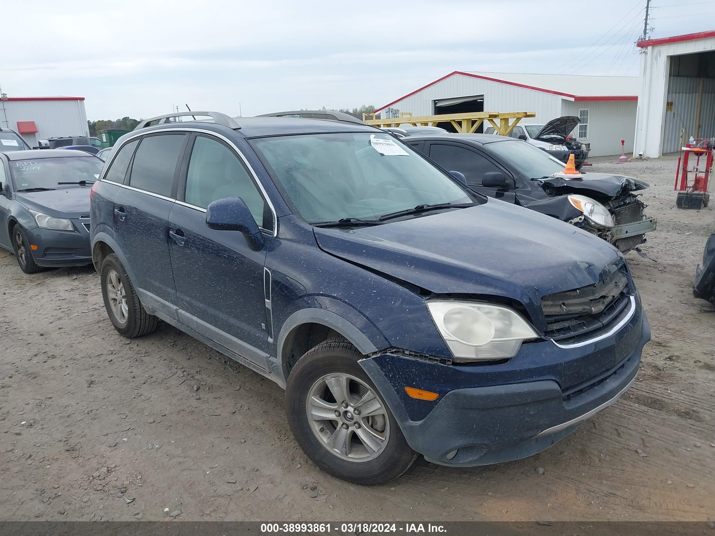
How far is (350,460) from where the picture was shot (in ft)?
9.61

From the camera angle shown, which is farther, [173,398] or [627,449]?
[173,398]

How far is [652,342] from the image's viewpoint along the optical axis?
4.66 m

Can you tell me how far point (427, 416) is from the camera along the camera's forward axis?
2.53m

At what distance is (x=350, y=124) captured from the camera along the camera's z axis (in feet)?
14.5

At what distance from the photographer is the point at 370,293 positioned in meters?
2.70

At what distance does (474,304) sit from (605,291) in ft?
2.78

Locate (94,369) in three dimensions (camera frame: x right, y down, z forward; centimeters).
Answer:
(-213, 82, 457)

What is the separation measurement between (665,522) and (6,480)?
11.2 ft

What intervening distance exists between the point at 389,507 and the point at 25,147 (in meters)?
19.8

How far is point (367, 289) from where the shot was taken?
107 inches

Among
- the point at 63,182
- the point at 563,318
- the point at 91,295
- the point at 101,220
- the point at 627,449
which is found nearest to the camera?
the point at 563,318

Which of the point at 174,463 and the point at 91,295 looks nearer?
the point at 174,463

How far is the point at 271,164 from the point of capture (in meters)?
3.47

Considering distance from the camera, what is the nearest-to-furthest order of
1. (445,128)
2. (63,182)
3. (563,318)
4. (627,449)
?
(563,318) < (627,449) < (63,182) < (445,128)

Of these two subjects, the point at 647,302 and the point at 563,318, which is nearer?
the point at 563,318

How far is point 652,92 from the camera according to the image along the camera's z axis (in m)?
24.4

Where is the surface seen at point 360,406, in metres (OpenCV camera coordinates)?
(0.02, 0.70, 2.84)

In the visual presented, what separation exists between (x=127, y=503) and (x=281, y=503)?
0.79 meters

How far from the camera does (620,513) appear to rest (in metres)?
2.70

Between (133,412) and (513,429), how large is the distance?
8.53 feet

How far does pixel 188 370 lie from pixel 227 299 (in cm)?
124

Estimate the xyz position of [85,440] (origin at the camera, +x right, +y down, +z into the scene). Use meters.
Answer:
(-1.70, 1.07, 3.52)
